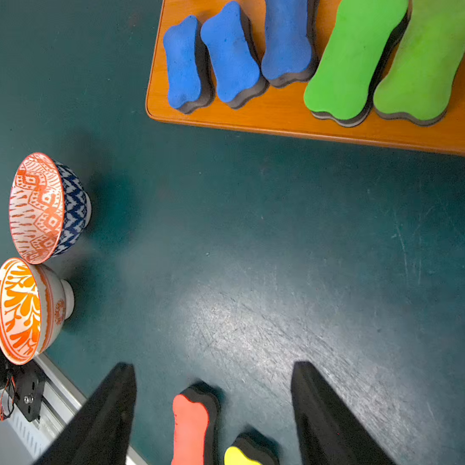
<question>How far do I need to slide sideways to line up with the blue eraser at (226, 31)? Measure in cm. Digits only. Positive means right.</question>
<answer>+1.3</answer>
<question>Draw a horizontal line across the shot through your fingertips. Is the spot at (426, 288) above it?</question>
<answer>Yes.</answer>
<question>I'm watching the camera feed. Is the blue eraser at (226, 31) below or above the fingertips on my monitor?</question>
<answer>Above.</answer>
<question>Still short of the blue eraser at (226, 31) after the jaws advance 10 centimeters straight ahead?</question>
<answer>Yes.</answer>
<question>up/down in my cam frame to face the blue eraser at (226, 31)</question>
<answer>up</answer>
